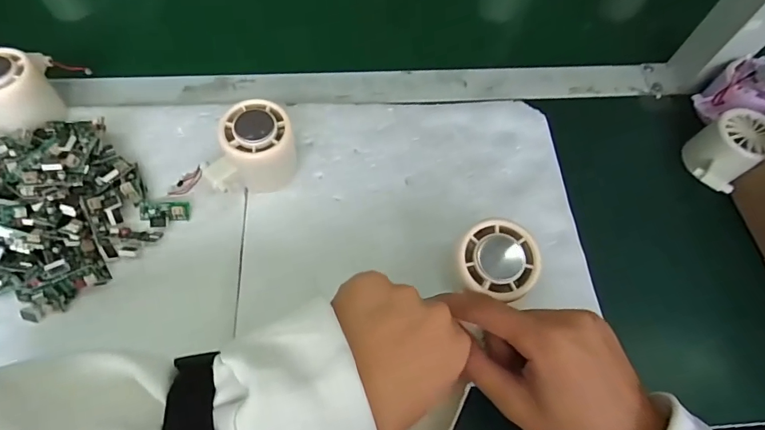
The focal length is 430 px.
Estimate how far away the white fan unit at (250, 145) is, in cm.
34.4
